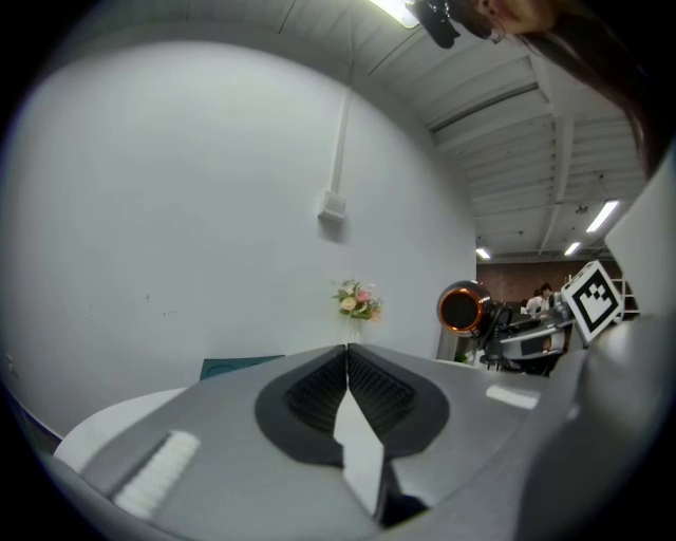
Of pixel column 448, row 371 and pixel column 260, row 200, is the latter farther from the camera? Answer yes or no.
Yes
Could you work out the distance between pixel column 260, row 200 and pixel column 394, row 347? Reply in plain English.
I get 821 mm.
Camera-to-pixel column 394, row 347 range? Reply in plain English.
Looks like 706 mm.
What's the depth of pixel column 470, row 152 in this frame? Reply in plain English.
That's 1188 mm.
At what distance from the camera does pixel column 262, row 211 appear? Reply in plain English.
430 mm or so.
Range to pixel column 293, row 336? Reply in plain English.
Roughly 468 mm.
